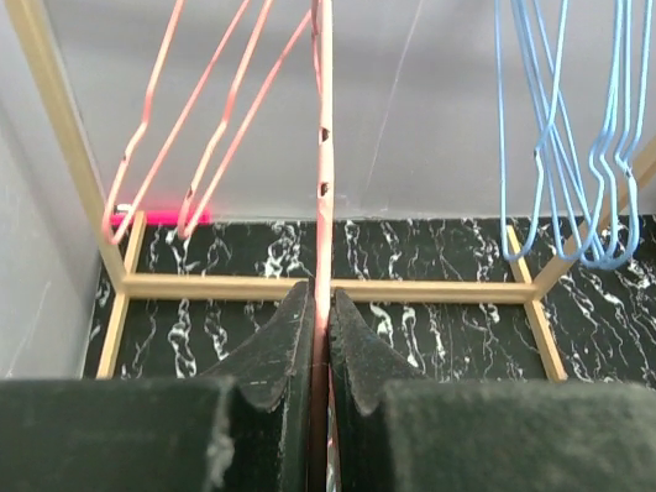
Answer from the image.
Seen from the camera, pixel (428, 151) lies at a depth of 731 millimeters.
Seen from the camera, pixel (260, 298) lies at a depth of 684 millimeters.
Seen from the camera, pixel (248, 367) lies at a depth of 83 millimeters.
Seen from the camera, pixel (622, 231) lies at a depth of 876 millimeters.
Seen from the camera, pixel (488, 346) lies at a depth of 694 millimeters.
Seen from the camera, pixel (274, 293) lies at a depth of 677 millimeters.
